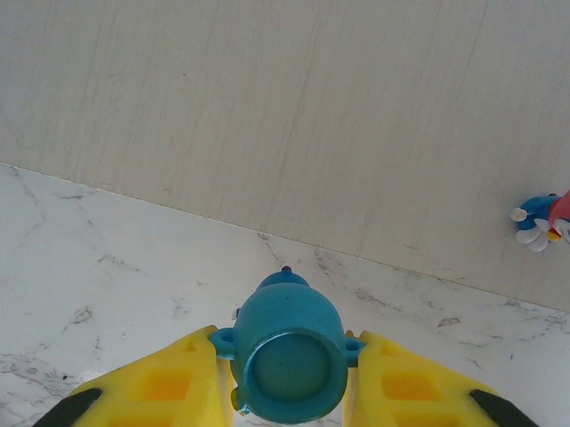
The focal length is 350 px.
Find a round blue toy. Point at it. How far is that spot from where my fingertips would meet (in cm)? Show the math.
Where the fingertips would meet: at (287, 351), depth ≈ 9.3 cm
Round blue toy: at (288, 347), depth ≈ 8.0 cm
Forward = object depth - fingertip depth = 8.0 - 9.3 = -1.3 cm
Right of the fingertips ≈ 0.0 cm
Down from the fingertips ≈ -0.6 cm
Distance = √(forward² + right² + down²) = √((-1.3)² + 0.0² + (-0.6)²) = 1.4 cm
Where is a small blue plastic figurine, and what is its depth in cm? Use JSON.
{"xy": [541, 218], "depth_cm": 14.5}
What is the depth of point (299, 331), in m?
0.08
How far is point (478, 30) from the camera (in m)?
0.14
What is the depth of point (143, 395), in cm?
6.5
